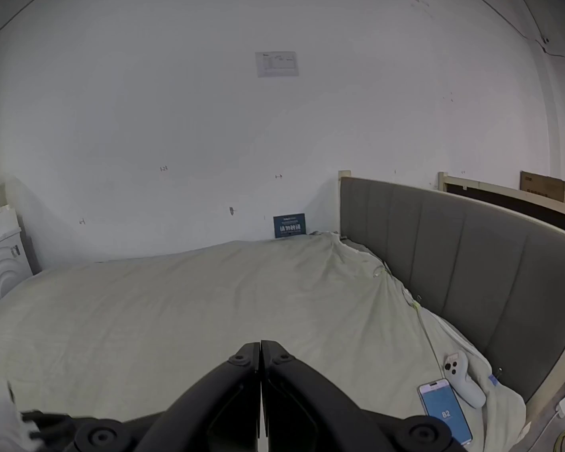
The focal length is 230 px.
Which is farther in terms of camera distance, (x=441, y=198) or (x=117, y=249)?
(x=117, y=249)

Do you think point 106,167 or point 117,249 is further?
point 117,249

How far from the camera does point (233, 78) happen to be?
3.407 ft

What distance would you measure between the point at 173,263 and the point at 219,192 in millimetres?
448

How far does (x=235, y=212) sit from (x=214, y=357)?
34.29 inches

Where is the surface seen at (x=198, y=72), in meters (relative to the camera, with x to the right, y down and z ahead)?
(-0.428, -0.840, 0.993)

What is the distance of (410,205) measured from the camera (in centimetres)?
61.1

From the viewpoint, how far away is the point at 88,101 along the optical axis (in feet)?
2.90

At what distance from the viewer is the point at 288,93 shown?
1.11 meters

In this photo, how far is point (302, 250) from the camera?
101.4cm

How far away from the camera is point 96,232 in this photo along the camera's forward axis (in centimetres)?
108.8

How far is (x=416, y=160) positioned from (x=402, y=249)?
0.99 m

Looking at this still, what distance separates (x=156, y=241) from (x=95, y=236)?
444 millimetres

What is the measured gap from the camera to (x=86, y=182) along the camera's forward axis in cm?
100.6

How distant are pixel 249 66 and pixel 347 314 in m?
1.25

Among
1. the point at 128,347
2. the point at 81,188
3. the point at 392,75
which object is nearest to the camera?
the point at 128,347

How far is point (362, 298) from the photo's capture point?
1.975 feet

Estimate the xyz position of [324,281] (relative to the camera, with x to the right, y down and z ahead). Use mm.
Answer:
(140, 181, 720)

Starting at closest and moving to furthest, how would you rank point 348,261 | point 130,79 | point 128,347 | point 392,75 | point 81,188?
point 128,347, point 348,261, point 130,79, point 81,188, point 392,75

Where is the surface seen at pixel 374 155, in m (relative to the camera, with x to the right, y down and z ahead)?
(0.556, -0.429, 1.271)

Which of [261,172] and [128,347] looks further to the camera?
[261,172]

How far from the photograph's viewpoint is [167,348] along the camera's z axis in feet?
1.50

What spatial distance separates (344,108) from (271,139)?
46.7cm
